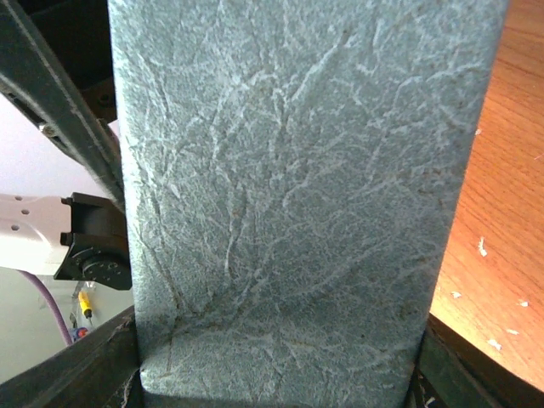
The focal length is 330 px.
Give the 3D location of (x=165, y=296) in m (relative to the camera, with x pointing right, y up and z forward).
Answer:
(-0.024, -0.021, 0.074)

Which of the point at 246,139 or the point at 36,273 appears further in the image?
the point at 36,273

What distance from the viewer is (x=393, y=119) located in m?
0.06

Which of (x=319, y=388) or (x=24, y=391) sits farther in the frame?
(x=319, y=388)

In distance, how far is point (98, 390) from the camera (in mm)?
70

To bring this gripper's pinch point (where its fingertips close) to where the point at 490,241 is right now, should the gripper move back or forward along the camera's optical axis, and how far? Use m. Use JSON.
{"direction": "forward", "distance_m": 0.089}

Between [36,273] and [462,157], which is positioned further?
[36,273]

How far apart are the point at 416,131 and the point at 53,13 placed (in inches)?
5.21

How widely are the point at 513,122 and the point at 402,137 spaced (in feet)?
0.56

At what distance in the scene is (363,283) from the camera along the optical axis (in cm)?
7.3

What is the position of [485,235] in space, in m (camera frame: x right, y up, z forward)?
(0.121, -0.019, 0.187)

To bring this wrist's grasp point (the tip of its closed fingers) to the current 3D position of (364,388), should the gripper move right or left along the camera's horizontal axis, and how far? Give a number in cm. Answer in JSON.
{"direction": "right", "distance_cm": 2.1}

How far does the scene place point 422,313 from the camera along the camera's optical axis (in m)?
0.07

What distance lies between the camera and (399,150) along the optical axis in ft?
0.21

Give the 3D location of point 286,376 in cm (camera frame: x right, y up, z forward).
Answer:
(0.4, -4.2, 8.1)

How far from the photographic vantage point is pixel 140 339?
0.08 meters

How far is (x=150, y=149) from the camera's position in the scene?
0.209 feet

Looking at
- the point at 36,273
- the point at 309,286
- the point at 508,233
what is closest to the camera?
the point at 309,286

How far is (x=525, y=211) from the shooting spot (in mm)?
175

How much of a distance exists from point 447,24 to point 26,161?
717 millimetres

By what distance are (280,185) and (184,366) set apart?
0.05 m

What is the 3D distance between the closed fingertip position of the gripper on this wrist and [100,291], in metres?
0.73

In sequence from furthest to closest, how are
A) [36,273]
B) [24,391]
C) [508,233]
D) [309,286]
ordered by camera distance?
[36,273] → [508,233] → [309,286] → [24,391]

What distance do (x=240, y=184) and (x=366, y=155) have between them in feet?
0.08

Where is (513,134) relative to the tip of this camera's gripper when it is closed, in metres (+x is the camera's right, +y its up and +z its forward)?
(0.134, 0.071, 0.089)

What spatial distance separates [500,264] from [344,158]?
0.17 meters

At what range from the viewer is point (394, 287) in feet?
0.24
